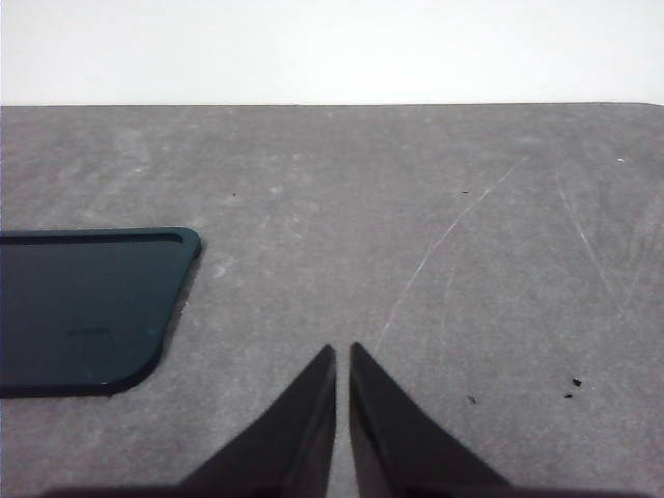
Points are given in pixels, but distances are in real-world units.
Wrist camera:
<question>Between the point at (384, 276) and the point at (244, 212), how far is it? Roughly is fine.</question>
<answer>0.15 metres</answer>
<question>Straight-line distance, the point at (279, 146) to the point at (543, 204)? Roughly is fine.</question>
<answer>0.30 metres</answer>
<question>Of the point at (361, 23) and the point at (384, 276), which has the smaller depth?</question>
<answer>The point at (384, 276)</answer>
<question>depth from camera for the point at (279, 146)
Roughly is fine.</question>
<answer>0.56 metres</answer>
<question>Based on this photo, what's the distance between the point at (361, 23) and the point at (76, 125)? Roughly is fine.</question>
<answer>0.40 metres</answer>
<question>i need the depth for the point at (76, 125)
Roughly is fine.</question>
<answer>0.61 metres</answer>
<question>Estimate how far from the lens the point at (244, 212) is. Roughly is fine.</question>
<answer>0.43 metres</answer>
